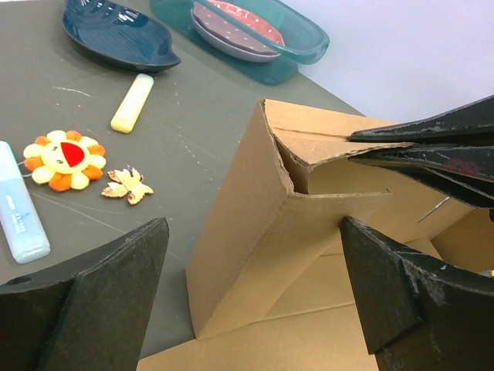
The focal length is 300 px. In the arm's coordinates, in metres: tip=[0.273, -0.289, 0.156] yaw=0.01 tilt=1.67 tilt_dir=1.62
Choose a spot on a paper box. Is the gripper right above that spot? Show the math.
Paper box: at (272, 297)
Where the gripper would land: (252, 224)
Gap right in the picture ≈ 0.046 m
Gap up in the picture ≈ 0.009 m, after correcting for the viewing angle (in raw pixels, the point is below the landing spot)
Picture right, in the arm's axes = (cos(yaw), sin(yaw)) = (cos(0.01), sin(0.01)) = (1.000, 0.010)
Picture up, in the arm's axes = (-sin(yaw), cos(yaw)) = (-0.010, 1.000)
Move = gap right * picture right + gap up * picture up = 0.046 * (1.000, 0.010) + 0.009 * (-0.010, 1.000) = (0.046, 0.009) m
Goal = tip + move = (0.273, -0.289) + (0.046, 0.009) = (0.319, -0.280) m
Length of the move = sqrt(0.046^2 + 0.009^2) = 0.047 m
Lined up (within 0.02 m)? 0.047 >= 0.02, so no
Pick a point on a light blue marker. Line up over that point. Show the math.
Light blue marker: at (21, 223)
Where the gripper would land: (252, 224)
Gap right in the picture ≈ -0.147 m
Gap up in the picture ≈ 0.049 m
Picture right, in the arm's axes = (cos(yaw), sin(yaw)) = (cos(0.01), sin(0.01)) = (1.000, 0.010)
Picture up, in the arm's axes = (-sin(yaw), cos(yaw)) = (-0.010, 1.000)
Move = gap right * picture right + gap up * picture up = -0.147 * (1.000, 0.010) + 0.049 * (-0.010, 1.000) = (-0.147, 0.048) m
Goal = tip + move = (0.273, -0.289) + (-0.147, 0.048) = (0.126, -0.241) m
Length of the move = sqrt((-0.147)^2 + 0.048^2) = 0.155 m
Lined up before moving (within 0.02 m)? 0.155 >= 0.02, so no
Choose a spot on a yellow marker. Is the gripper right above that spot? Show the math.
Yellow marker: at (124, 120)
Where the gripper would land: (252, 224)
Gap right in the picture ≈ -0.117 m
Gap up in the picture ≈ 0.205 m
Picture right, in the arm's axes = (cos(yaw), sin(yaw)) = (cos(0.01), sin(0.01)) = (1.000, 0.010)
Picture up, in the arm's axes = (-sin(yaw), cos(yaw)) = (-0.010, 1.000)
Move = gap right * picture right + gap up * picture up = -0.117 * (1.000, 0.010) + 0.205 * (-0.010, 1.000) = (-0.119, 0.204) m
Goal = tip + move = (0.273, -0.289) + (-0.119, 0.204) = (0.154, -0.085) m
Length of the move = sqrt((-0.119)^2 + 0.204^2) = 0.236 m
Lined up (within 0.02 m)? 0.236 >= 0.02, so no
